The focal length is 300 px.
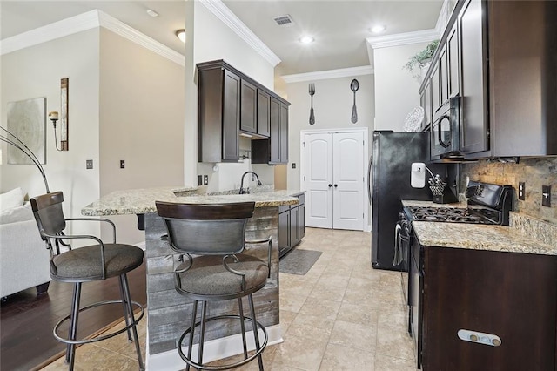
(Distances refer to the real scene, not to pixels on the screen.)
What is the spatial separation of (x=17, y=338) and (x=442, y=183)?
13.0 ft

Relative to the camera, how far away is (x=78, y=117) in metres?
3.93

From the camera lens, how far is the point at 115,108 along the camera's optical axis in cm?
400

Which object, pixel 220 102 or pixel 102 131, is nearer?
pixel 220 102

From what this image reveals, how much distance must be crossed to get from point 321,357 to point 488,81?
1.84 metres

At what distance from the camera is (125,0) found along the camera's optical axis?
3398mm

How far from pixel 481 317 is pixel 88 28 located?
499 cm

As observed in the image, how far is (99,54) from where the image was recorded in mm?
3783

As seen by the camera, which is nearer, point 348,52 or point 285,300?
point 285,300

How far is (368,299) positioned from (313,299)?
1.70 ft

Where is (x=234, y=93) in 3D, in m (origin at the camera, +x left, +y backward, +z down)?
(0.49, -3.32, -1.03)

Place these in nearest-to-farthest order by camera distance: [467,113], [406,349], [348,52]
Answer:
[467,113], [406,349], [348,52]

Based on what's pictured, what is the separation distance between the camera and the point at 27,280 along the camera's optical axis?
106 inches

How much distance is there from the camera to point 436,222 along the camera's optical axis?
6.67 feet

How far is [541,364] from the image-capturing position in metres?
1.36

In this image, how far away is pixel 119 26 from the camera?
396cm

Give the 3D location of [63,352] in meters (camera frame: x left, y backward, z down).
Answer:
(1.40, -1.94, 1.09)

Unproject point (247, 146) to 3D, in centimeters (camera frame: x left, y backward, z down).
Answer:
(45, -435, -57)

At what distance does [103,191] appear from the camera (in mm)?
3830

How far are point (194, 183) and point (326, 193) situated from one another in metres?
3.43

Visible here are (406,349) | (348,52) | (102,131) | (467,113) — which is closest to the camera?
(467,113)

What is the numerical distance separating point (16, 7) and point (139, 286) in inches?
146

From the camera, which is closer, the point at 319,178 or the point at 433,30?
the point at 433,30
